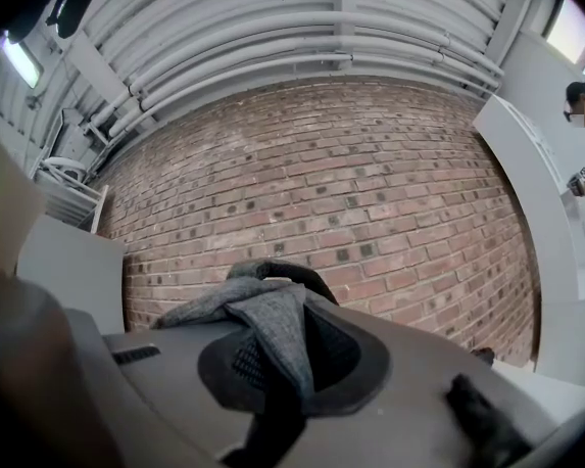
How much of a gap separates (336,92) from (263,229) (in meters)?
0.95

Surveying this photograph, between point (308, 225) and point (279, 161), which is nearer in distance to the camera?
point (308, 225)

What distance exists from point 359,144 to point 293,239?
0.51 meters

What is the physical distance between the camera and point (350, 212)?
50.5 cm

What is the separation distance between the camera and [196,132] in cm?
77.6

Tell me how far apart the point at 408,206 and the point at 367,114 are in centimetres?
54.9

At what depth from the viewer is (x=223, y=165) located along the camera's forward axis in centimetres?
64.7

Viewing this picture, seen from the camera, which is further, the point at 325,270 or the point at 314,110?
the point at 314,110

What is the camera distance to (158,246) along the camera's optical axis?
0.59 metres

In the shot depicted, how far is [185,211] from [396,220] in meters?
0.86

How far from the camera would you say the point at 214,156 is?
26.50 inches

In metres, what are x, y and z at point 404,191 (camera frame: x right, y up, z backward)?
(0.430, 0.160, -0.496)

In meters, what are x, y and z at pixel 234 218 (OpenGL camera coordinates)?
(-0.221, 0.059, -0.563)

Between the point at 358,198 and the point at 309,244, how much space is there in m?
0.24

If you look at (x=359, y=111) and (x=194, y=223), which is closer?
(x=194, y=223)

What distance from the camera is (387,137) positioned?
57.4 centimetres

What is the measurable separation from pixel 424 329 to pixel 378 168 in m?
0.61

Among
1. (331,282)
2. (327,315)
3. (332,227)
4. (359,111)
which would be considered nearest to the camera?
(327,315)

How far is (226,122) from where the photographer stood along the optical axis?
29.60 inches

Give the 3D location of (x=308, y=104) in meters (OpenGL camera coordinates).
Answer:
(0.086, 0.723, -0.700)

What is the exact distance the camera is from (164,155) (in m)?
0.77

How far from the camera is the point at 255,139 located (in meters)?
0.66

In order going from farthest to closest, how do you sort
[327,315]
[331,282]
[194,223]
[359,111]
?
[359,111] > [194,223] > [331,282] > [327,315]
